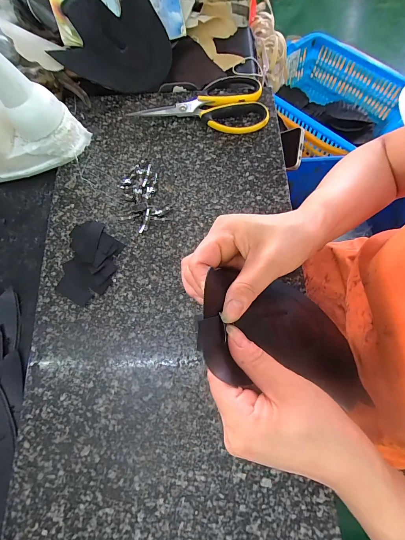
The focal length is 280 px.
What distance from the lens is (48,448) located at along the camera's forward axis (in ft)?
1.06

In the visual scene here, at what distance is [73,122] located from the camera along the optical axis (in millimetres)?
411

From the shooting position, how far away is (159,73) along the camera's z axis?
46.0cm

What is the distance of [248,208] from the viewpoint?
0.40 metres

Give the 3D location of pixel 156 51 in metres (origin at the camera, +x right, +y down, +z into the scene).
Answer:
(-0.076, -0.358, 0.457)

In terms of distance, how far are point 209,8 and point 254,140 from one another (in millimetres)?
287

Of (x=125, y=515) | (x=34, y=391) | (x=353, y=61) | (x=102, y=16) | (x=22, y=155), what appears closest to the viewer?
(x=125, y=515)

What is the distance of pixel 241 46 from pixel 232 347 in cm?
56.9

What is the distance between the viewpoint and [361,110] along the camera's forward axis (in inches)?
48.36

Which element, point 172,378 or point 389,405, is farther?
point 172,378

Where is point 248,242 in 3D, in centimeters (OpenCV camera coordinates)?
(3.6, -2.1, 21.9)

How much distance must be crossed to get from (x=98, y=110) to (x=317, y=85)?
1.25m

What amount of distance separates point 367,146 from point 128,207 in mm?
317

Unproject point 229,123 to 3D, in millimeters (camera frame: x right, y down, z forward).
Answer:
(43, -233, 444)

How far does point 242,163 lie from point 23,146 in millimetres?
315

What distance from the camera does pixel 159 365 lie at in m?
0.34

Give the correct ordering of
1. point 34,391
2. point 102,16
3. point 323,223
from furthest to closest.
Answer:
point 102,16 → point 34,391 → point 323,223

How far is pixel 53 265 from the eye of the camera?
38.6cm

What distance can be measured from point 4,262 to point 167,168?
0.27 meters

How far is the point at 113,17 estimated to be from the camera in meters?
0.47

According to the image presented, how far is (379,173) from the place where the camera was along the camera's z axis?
0.31 metres

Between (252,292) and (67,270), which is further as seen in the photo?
(67,270)
